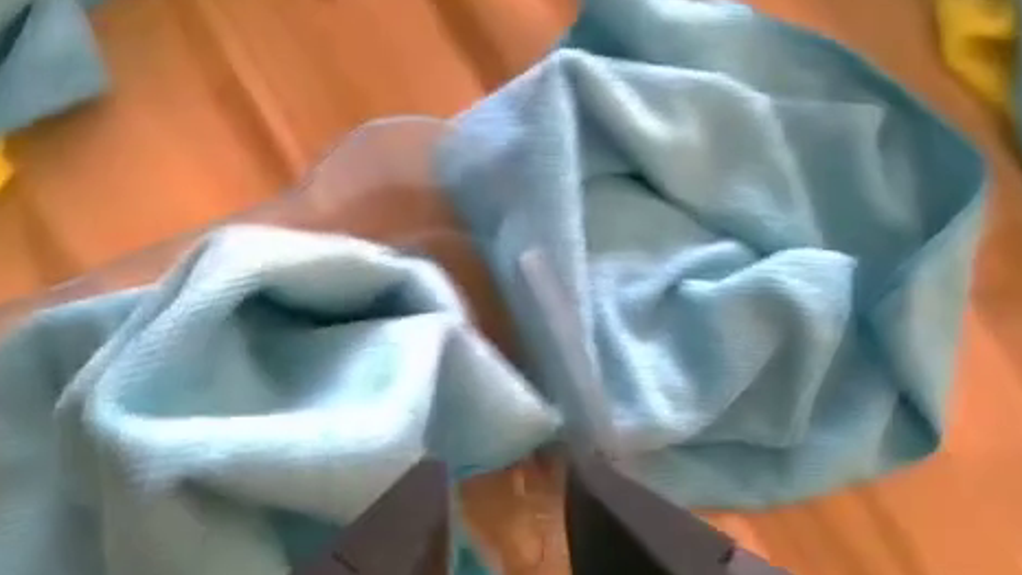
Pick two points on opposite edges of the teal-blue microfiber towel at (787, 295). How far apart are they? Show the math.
True size ≈ 21.0 cm
Endpoints: (503, 89), (943, 408)
Size in pixels = √((943 - 503)² + (408 - 89)²) = 543 px
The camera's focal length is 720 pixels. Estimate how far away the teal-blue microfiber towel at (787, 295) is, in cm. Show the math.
Depth = focal length × true size / size in pixels = 720 × 21.0 / 543 = 27.8 cm
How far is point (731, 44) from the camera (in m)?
0.290
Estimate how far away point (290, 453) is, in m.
0.157
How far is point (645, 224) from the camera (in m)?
0.284
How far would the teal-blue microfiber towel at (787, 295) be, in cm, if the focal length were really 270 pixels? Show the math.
Depth = focal length × true size / size in pixels = 270 × 21.0 / 543 = 10.4 cm
